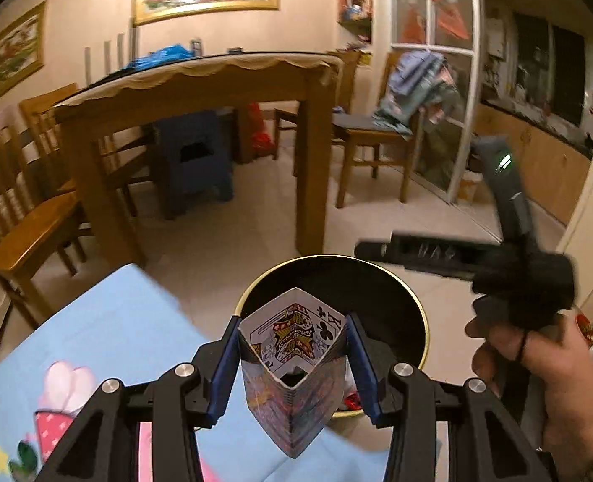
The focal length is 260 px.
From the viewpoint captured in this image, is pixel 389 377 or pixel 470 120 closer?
pixel 389 377

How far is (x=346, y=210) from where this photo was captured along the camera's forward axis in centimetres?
135.3

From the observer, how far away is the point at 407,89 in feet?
3.391

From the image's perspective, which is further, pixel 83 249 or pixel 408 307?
pixel 83 249

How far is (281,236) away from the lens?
1.176 m

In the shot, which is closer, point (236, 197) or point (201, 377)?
point (201, 377)

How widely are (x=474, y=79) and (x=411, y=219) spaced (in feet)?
3.086

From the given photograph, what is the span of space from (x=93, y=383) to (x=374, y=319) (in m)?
0.401

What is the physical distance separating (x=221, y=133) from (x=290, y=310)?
4.327 feet

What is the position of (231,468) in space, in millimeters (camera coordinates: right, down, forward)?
(-49, 173, 134)

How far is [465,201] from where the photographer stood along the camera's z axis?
57.66 inches

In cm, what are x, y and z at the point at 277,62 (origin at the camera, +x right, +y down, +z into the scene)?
(-4.8, -48.3, 57.2)

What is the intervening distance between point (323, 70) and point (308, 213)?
49.1 centimetres

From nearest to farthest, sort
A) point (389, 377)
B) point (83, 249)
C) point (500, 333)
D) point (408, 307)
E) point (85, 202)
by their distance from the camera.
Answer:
point (389, 377) < point (500, 333) < point (408, 307) < point (85, 202) < point (83, 249)

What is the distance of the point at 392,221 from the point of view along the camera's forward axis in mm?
1280

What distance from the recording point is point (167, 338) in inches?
9.25

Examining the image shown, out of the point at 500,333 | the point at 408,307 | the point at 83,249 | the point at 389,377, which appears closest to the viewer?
the point at 389,377

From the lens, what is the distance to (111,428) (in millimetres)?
40

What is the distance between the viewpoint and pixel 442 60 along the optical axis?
0.859 m

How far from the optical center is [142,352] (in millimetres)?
217

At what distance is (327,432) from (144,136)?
1.645m

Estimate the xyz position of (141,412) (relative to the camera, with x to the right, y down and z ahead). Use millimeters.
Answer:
(-49, 53, 56)

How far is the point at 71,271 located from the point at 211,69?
3.747 feet
